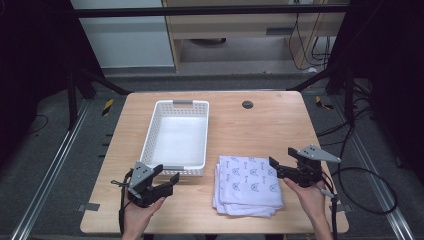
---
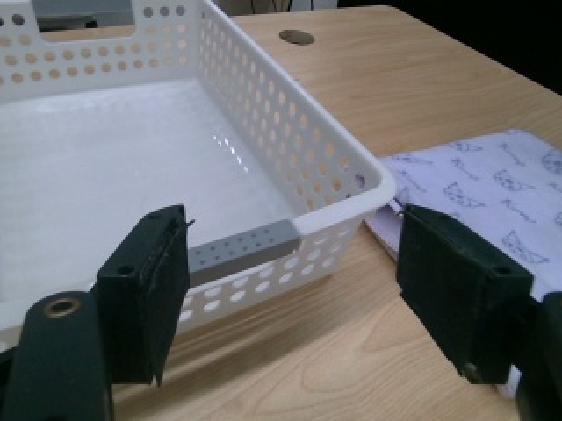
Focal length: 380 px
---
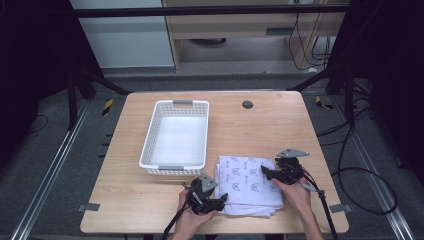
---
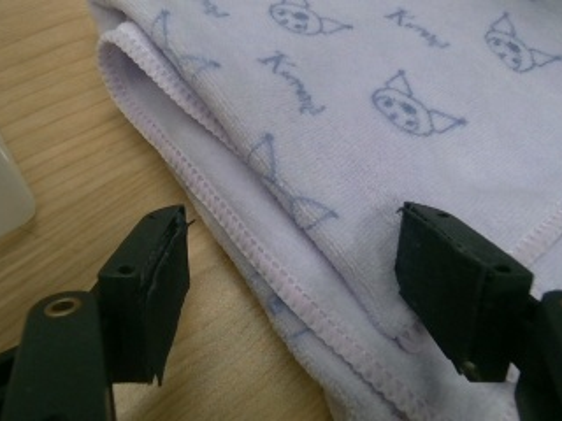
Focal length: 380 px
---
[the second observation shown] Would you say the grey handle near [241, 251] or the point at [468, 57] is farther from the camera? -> point at [468, 57]
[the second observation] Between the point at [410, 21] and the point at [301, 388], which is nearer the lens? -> point at [301, 388]
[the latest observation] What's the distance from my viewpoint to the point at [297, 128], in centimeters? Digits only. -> 11.1
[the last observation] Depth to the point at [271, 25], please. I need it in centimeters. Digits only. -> 13.1
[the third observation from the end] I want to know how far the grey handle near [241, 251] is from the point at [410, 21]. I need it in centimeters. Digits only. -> 61.2
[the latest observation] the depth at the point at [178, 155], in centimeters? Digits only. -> 10.7
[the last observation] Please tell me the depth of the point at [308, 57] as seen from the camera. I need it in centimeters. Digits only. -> 12.6
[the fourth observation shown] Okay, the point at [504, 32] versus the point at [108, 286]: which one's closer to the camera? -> point at [108, 286]
